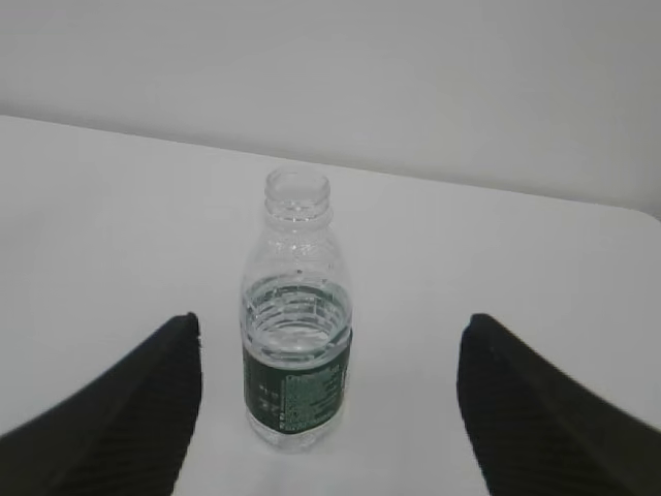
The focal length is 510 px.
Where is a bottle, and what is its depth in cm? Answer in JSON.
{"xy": [296, 331], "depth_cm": 25.4}
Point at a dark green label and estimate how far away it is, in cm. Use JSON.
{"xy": [292, 402], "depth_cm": 27.1}
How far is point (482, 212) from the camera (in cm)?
52.8
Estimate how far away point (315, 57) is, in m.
0.53
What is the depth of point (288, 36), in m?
0.53
